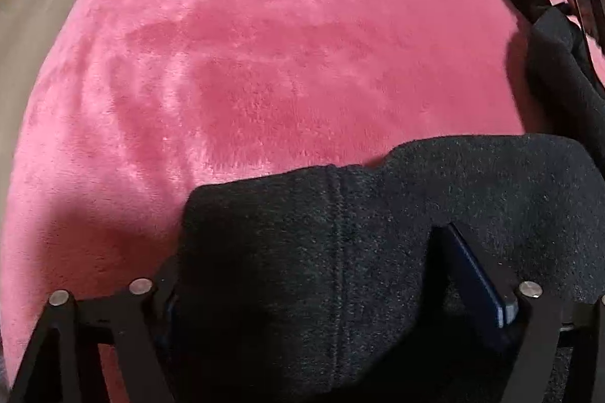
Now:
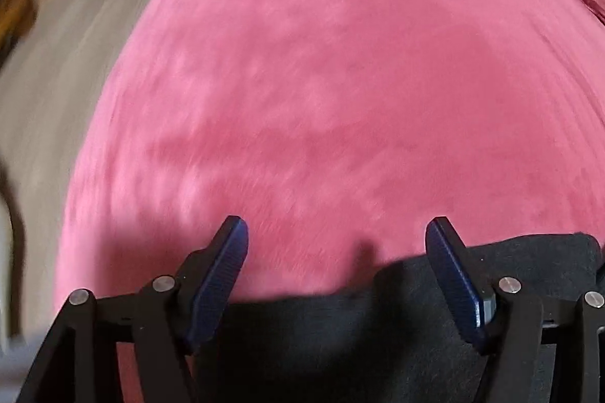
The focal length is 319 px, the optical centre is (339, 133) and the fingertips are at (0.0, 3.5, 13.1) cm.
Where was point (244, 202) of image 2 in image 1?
[238, 82]
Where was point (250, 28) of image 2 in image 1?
out of view
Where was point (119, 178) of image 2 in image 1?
[93, 68]
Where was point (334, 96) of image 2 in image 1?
out of view
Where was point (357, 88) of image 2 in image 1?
out of view
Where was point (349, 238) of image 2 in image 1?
[356, 123]
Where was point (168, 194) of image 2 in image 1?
[151, 76]
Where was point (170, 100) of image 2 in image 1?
out of view
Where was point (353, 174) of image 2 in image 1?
[354, 65]
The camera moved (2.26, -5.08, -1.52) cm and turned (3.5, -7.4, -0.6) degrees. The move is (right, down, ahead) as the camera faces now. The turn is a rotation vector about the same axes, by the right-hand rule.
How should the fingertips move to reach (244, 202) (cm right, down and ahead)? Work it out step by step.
Match in image 1: (238, 82)
Lens distortion: small
Without the rotation = (238, 82) rotated by (-3.5, 7.4, 0.6) degrees = (283, 102)
Parallax in y = 102 − 202 = -100 px
Pixels from centre = 102 − 133 = -31 px
Depth = (focal length × move down − pixels from centre × move ahead) ÷ parallax = (319 × (-5.08) − (-31) × (-1.52)) ÷ (-100) = (-1620.52 − 47.12) ÷ (-100) = -1667.64 ÷ (-100) = 16.7 cm
Right of the camera ≈ -5.2 cm
Down from the camera ≈ 3.7 cm
Offset = (right, down, depth) − fingertips = (-5.2, 3.7, 16.7) − (0.0, 3.5, 13.1) = (-5.2, 0.2, 3.6) cm
Between the fingers? no
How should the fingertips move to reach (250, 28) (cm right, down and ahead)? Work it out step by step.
Match in image 1: out of view, so can't triangulate
Depth by eye ≈ 22.9 cm
Right of the camera ≈ -6.9 cm
Down from the camera ≈ -8.1 cm
Offset = (right, down, depth) − fingertips = (-6.9, -8.1, 22.9) − (0.0, 3.5, 13.1) = (-6.9, -11.6, 9.8) cm
Between the fingers? no
